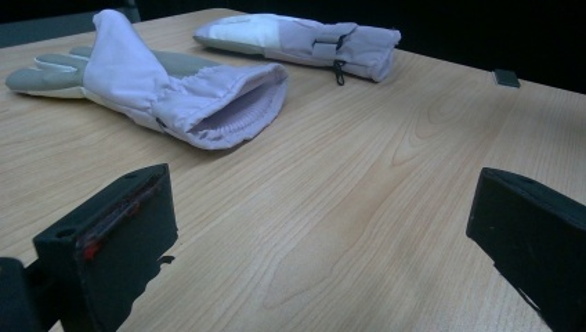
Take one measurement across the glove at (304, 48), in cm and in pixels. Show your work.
True size ≈ 23.5 cm
Edge pixels: (193, 35), (391, 59)
Apparent size = √((391 - 193)² + (59 - 35)²) = 199 px
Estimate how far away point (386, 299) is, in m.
0.132
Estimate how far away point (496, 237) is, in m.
0.078
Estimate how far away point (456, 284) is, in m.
0.139
